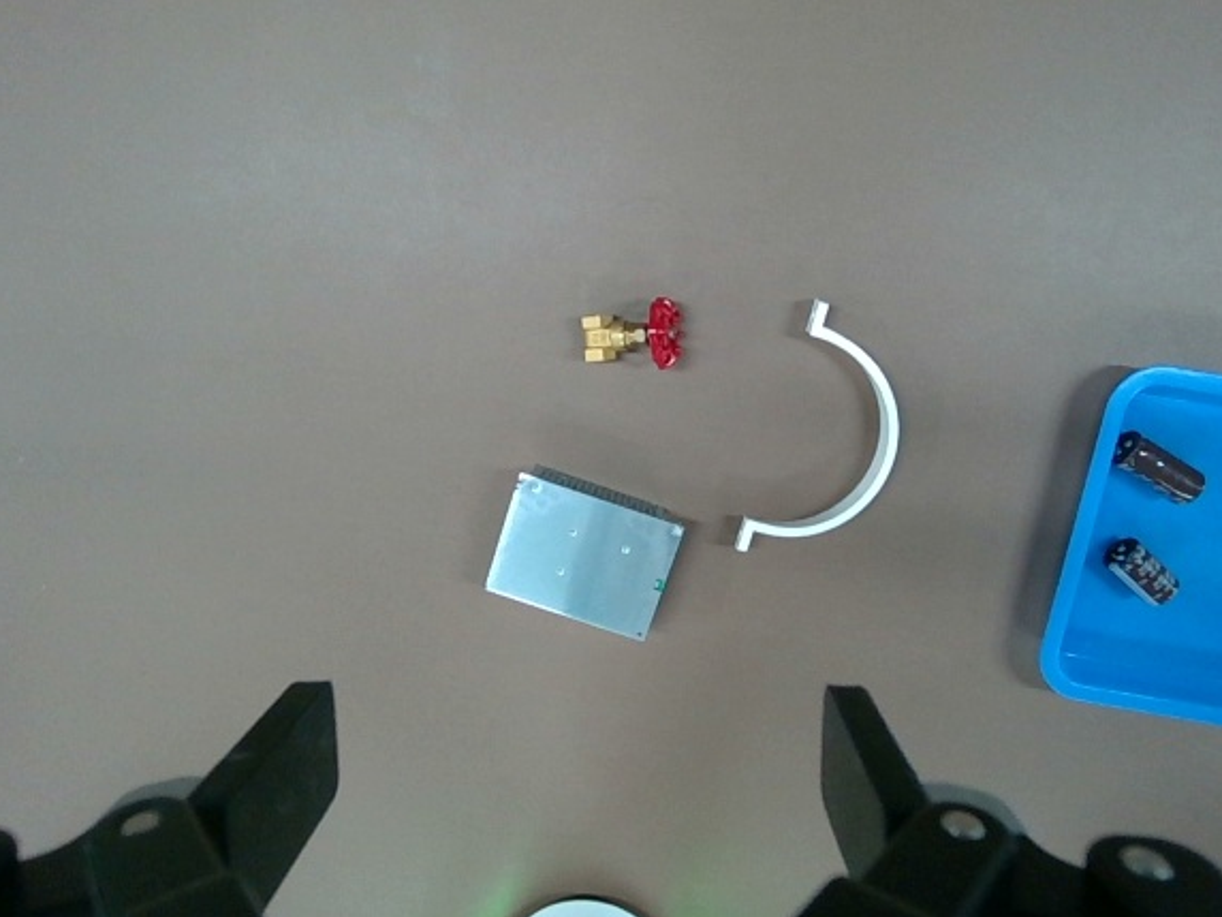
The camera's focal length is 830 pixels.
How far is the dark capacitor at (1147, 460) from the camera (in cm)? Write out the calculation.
Real size ≈ 6.7 cm
Edge pixels: (1118, 443), (1201, 493)
Apparent size = √((1201 − 1118)² + (493 − 443)²) = 97 px
Distance = focal length × real size / apparent size = 830 × 6.7 / 97 = 57.3 cm
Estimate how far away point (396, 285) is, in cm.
64.1
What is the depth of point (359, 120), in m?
0.62
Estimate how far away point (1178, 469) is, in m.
0.60
